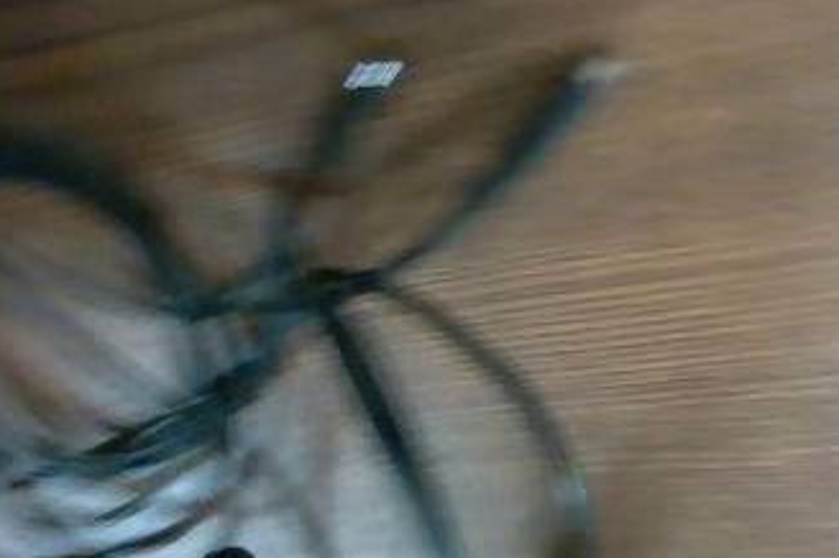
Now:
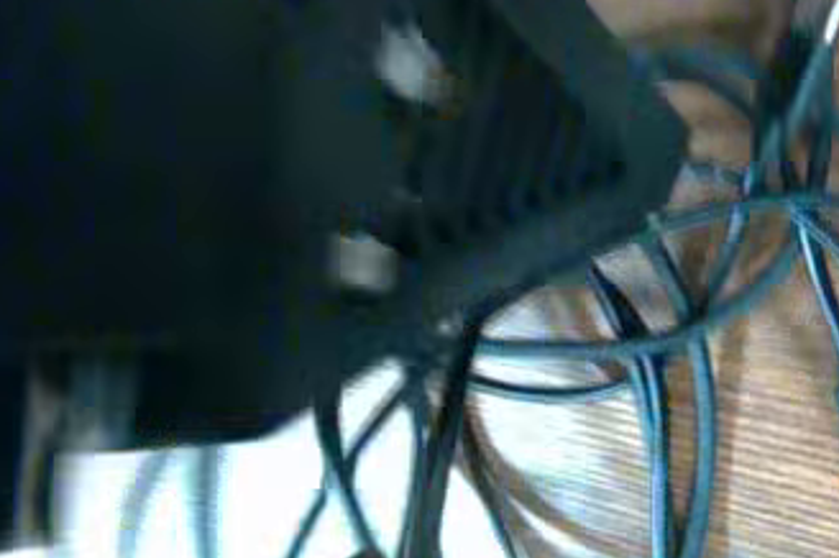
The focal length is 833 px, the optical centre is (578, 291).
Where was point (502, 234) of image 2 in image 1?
moved
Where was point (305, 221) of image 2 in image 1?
moved
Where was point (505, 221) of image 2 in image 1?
moved
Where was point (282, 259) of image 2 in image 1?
out of view
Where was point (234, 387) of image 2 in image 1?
out of view
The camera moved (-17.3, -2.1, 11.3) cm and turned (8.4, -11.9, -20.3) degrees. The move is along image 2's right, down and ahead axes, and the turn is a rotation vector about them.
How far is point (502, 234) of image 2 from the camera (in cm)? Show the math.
Match in image 1: it moved, so can't triangulate
Depth ≈ 10.4 cm
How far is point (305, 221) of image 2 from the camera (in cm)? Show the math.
Match in image 1: it moved, so can't triangulate
Depth ≈ 7.6 cm
